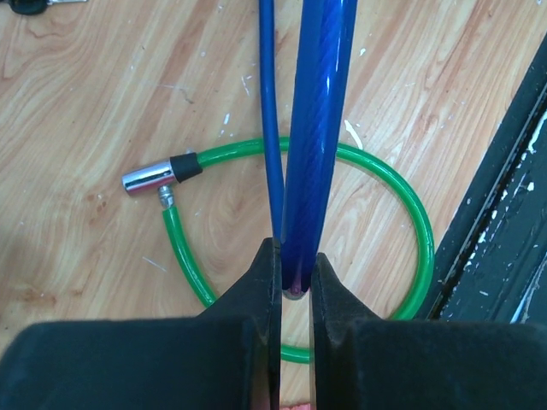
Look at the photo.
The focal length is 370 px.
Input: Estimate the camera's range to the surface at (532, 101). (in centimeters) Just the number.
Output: 31.1
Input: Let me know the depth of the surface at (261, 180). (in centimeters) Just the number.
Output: 30.7
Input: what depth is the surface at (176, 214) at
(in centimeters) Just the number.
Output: 30.0
